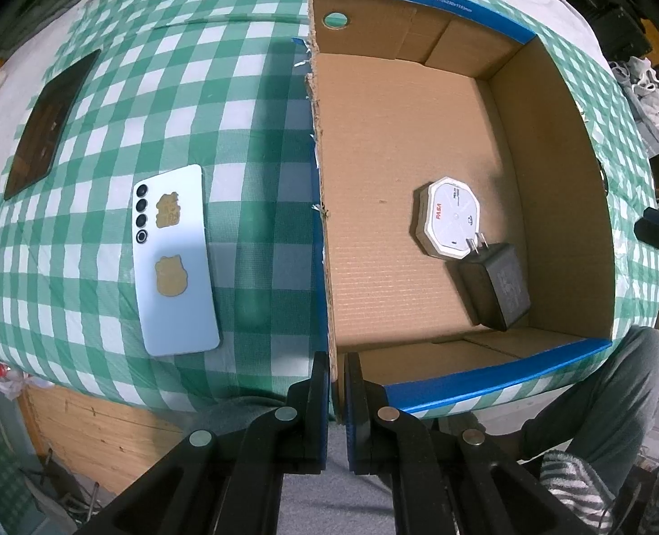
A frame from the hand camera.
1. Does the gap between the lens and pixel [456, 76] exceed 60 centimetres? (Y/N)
N
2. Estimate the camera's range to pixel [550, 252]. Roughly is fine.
20 centimetres
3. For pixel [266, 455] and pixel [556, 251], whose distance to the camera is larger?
Pixel [556, 251]
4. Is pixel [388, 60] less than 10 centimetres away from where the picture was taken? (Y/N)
N
